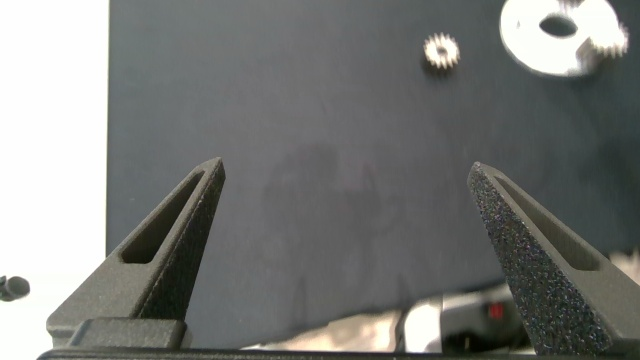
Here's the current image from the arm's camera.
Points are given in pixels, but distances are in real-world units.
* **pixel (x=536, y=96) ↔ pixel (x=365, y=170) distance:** 9 inches
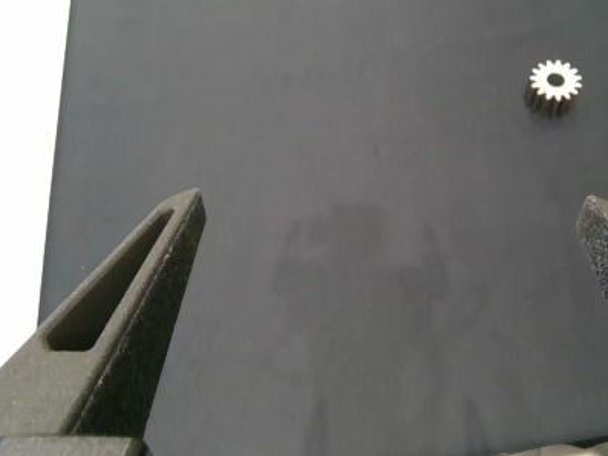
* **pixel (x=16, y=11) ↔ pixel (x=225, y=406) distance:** 19 inches
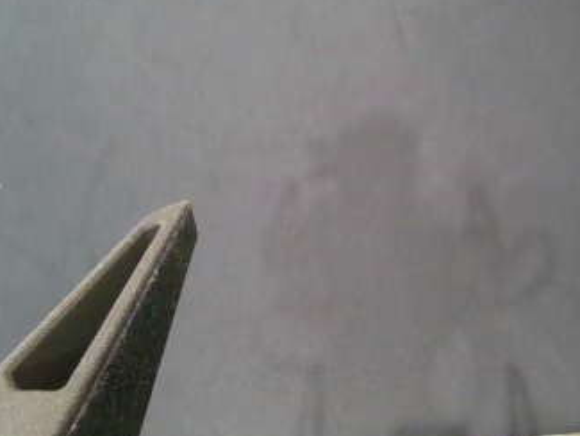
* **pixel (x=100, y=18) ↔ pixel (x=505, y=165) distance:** 11 inches
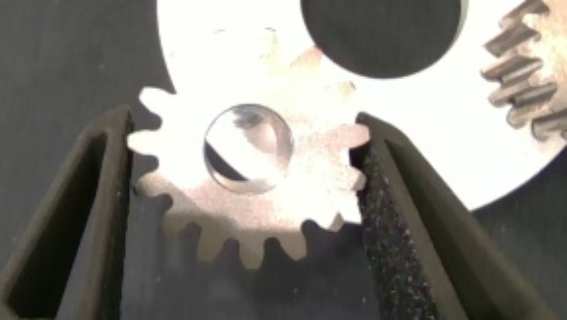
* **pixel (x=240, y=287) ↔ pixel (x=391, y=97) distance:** 3 inches
